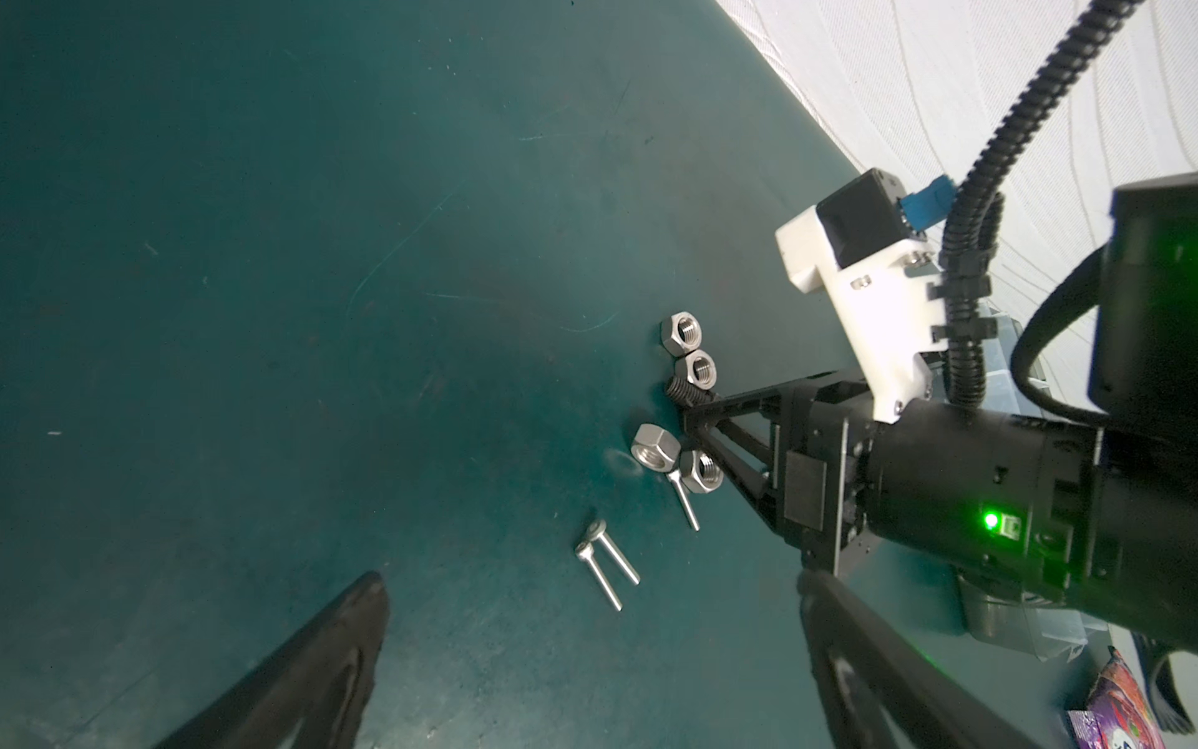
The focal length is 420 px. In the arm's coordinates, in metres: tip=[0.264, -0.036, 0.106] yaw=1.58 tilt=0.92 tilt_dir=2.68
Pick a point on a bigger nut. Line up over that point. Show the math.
Bigger nut: at (655, 448)
Where the gripper would land: (468, 564)
Error right in the image ≈ 0.084 m
Error up in the image ≈ 0.047 m
Image right, in the arm's axes = (cos(yaw), sin(yaw)) = (cos(1.58), sin(1.58)) = (-0.009, 1.000)
Image up, in the arm's axes = (-sin(yaw), cos(yaw)) = (-1.000, -0.009)
Move = error right × image right + error up × image up = 0.084 × (-0.009, 1.000) + 0.047 × (-1.000, -0.009) = (-0.048, 0.084) m
Target = tip + move = (0.264, -0.036) + (-0.048, 0.084) = (0.216, 0.048) m
Length of the move = √((-0.048)² + 0.084²) = 0.097 m
Lined up to begin with (within 0.02 m)? 0.097 ≥ 0.02, so no
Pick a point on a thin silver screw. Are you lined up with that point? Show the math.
Thin silver screw: at (584, 550)
Where the gripper would land: (468, 564)
Error right in the image ≈ 0.053 m
Error up in the image ≈ 0.004 m
Image right, in the arm's axes = (cos(yaw), sin(yaw)) = (cos(1.58), sin(1.58)) = (-0.009, 1.000)
Image up, in the arm's axes = (-sin(yaw), cos(yaw)) = (-1.000, -0.009)
Move = error right × image right + error up × image up = 0.053 × (-0.009, 1.000) + 0.004 × (-1.000, -0.009) = (-0.004, 0.053) m
Target = tip + move = (0.264, -0.036) + (-0.004, 0.053) = (0.260, 0.017) m
Length of the move = √((-0.004)² + 0.053²) = 0.053 m
Lined up (within 0.02 m)? 0.053 ≥ 0.02, so no
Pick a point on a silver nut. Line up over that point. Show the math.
Silver nut: at (680, 326)
Where the gripper would land: (468, 564)
Error right in the image ≈ 0.117 m
Error up in the image ≈ 0.121 m
Image right, in the arm's axes = (cos(yaw), sin(yaw)) = (cos(1.58), sin(1.58)) = (-0.009, 1.000)
Image up, in the arm's axes = (-sin(yaw), cos(yaw)) = (-1.000, -0.009)
Move = error right × image right + error up × image up = 0.117 × (-0.009, 1.000) + 0.121 × (-1.000, -0.009) = (-0.122, 0.116) m
Target = tip + move = (0.264, -0.036) + (-0.122, 0.116) = (0.142, 0.080) m
Length of the move = √((-0.122)² + 0.116²) = 0.168 m
Lined up to begin with (within 0.02 m)? 0.168 ≥ 0.02, so no
